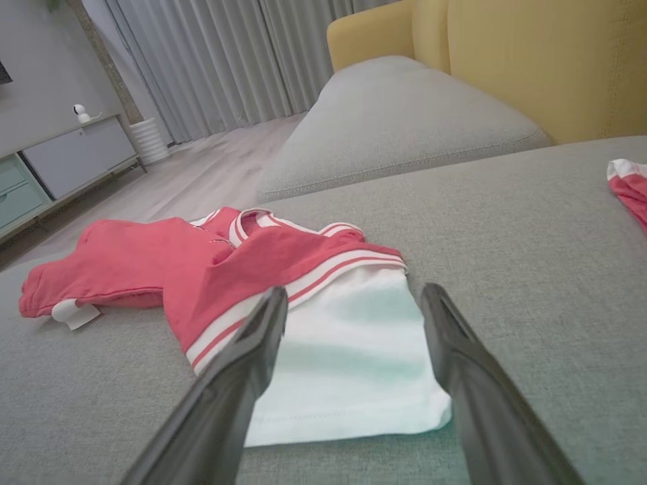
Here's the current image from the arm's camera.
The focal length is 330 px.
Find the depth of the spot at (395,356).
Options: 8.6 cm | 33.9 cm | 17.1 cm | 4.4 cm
17.1 cm
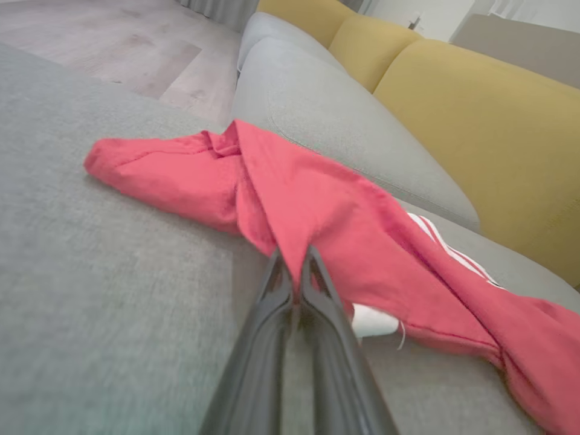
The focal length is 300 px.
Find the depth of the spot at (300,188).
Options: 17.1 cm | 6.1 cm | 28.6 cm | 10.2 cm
17.1 cm
